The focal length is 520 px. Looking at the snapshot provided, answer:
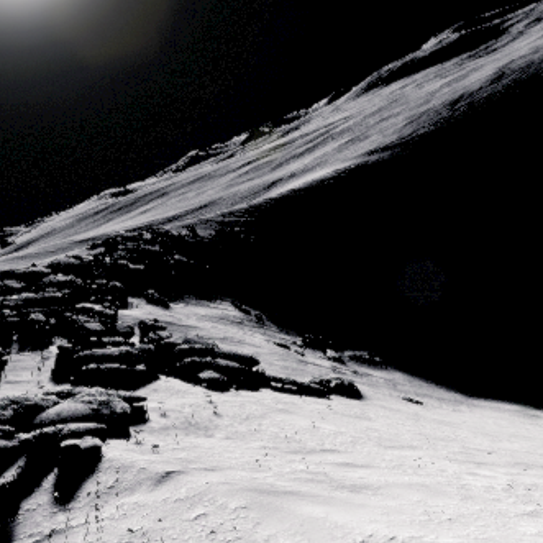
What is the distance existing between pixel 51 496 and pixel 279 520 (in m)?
2.98

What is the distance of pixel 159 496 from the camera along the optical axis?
648cm

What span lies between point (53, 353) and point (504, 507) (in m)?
12.7

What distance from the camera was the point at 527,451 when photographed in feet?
43.2

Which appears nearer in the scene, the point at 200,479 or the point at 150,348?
the point at 200,479

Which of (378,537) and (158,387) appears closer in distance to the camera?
(378,537)

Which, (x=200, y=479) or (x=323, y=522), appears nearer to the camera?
(x=323, y=522)

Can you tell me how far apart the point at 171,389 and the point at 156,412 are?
87.8 inches

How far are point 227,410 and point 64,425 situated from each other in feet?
12.3

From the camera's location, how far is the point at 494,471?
30.6ft

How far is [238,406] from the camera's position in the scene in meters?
12.1

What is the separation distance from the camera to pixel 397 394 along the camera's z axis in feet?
63.1

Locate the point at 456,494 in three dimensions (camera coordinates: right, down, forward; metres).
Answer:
(2.56, 3.01, 7.31)

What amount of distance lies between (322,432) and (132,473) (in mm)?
4679

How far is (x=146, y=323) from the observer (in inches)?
778

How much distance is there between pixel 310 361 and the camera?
21241 millimetres

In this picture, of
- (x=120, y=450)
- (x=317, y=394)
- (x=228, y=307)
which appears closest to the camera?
(x=120, y=450)

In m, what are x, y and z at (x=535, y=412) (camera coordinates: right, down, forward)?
(10.70, 5.67, 20.86)

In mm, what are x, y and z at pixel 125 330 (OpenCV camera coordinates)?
(-4478, 1788, 17679)

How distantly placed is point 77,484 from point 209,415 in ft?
13.4

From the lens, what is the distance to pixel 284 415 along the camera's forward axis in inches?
466

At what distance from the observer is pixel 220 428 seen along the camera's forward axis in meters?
10.3

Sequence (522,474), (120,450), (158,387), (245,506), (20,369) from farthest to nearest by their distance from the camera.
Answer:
(20,369) > (158,387) > (522,474) > (120,450) > (245,506)
